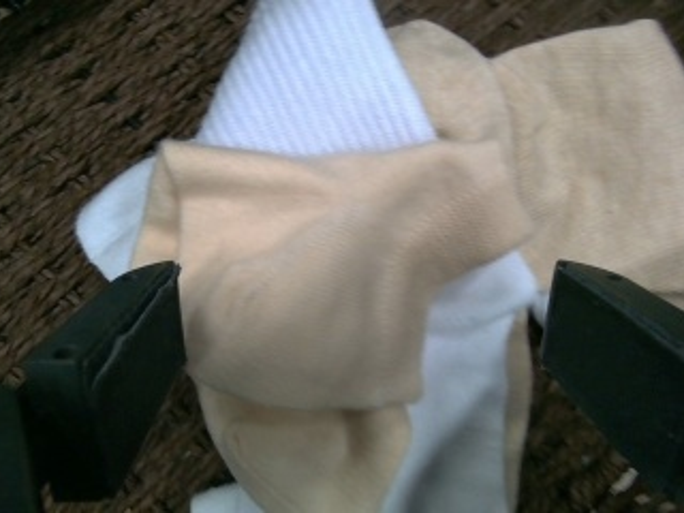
Let me know whether the point at (167, 103) is farther from the camera than 10 cm. Reply YES or NO.

YES

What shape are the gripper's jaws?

The gripper's jaws are blocky and roughly rectangular.

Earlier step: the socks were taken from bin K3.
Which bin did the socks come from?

Bin K3

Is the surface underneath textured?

Yes, the surface underneath has a rough, woven-looking texture.

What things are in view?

Beige and white socks, a brown woven surface, dark gripper jaws

